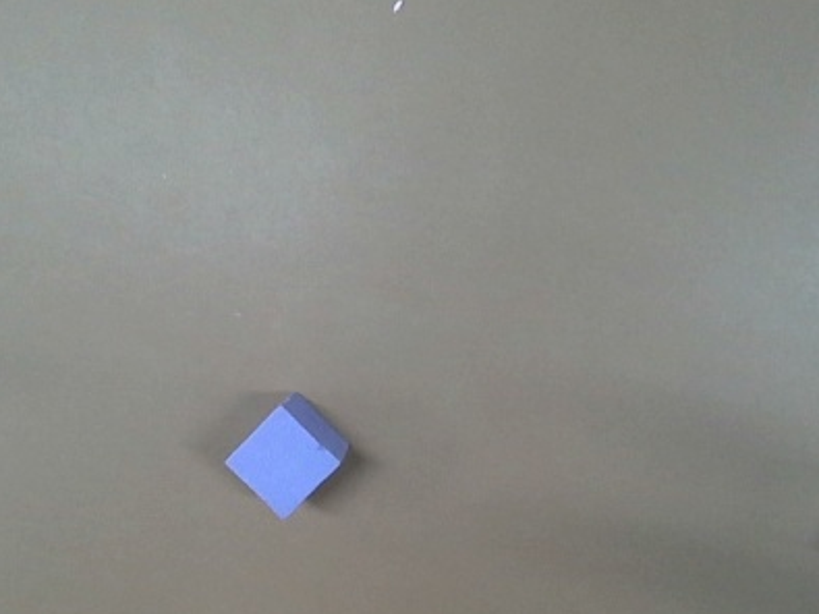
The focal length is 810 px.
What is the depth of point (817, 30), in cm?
53.5
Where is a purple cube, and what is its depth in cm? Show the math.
Pixel: (295, 449)
Edge pixels: (252, 491), (324, 419)
Apparent span = sqrt((324 - 252)^2 + (491 - 419)^2) = 102 px
Real span: about 7.4 cm
Depth = focal length * real span / apparent span = 810 * 7.4 / 102 = 58.8 cm
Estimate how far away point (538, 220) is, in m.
0.574
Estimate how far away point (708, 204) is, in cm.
56.1
